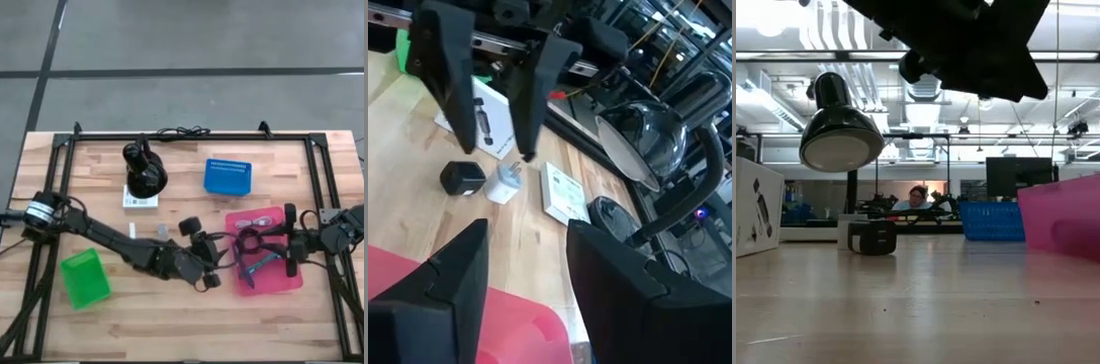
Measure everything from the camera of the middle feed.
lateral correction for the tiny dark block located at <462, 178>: Left 2.2 inches
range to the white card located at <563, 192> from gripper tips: 16.2 inches
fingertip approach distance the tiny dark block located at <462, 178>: 9.6 inches
